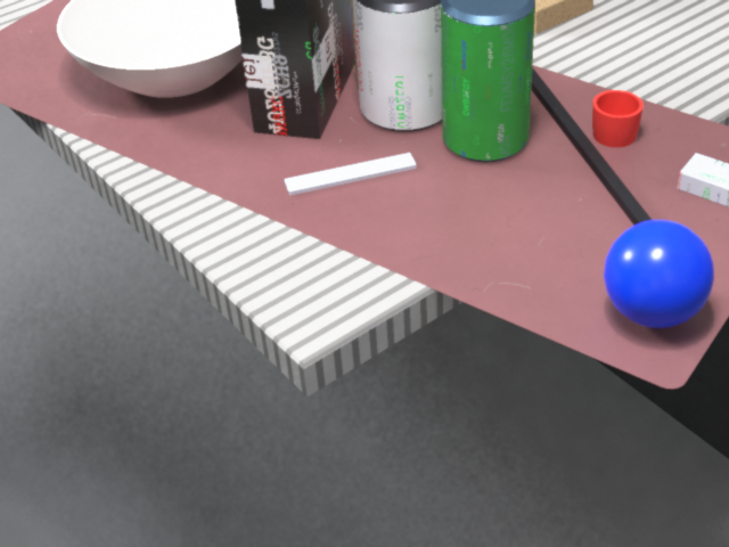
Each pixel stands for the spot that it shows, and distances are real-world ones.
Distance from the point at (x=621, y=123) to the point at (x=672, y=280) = 20.7 centimeters
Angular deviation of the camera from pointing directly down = 48°
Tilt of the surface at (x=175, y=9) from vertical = 43°
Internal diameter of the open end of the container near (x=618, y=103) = 3.2 centimeters
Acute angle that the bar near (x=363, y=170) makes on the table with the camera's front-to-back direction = 77°
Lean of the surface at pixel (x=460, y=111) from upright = 0°
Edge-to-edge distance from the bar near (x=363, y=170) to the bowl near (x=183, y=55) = 11.8 centimeters
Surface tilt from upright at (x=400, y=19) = 0°
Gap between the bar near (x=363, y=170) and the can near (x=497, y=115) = 2.9 centimeters
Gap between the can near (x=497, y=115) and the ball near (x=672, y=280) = 15.1 centimeters
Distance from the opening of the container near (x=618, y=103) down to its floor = 2.5 centimeters
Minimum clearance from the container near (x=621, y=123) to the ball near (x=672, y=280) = 14.4 centimeters
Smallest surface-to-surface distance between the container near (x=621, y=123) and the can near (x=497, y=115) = 4.8 centimeters
